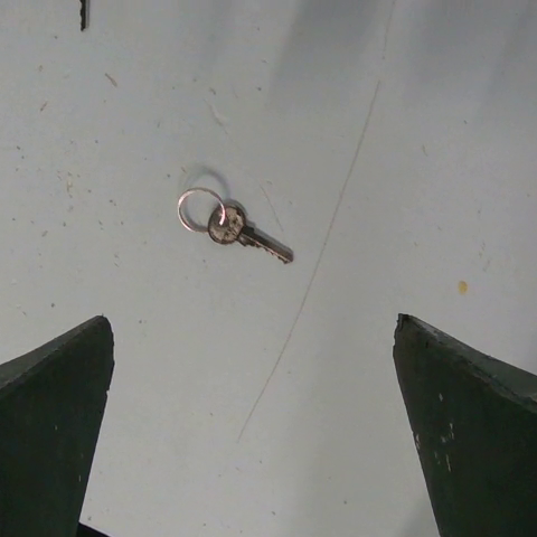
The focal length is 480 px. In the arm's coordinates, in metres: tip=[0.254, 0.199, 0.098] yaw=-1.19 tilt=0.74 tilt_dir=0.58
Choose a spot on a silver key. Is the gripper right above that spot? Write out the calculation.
Silver key: at (232, 232)
Spot straight below the gripper: (285, 277)
Error right in the image: about -0.025 m
Error up in the image: about 0.022 m
Image right, in the arm's axes = (cos(yaw), sin(yaw)) = (cos(-1.19), sin(-1.19)) = (0.372, -0.928)
Image up, in the arm's axes = (-sin(yaw), cos(yaw)) = (0.928, 0.372)
Move = error right * image right + error up * image up = -0.025 * (0.372, -0.928) + 0.022 * (0.928, 0.372) = (0.011, 0.031) m
Target = tip + move = (0.254, 0.199) + (0.011, 0.031) = (0.265, 0.230) m
Distance to move = sqrt(0.011^2 + 0.031^2) = 0.033 m
Lined up (within 0.02 m)? 0.033 >= 0.02, so no
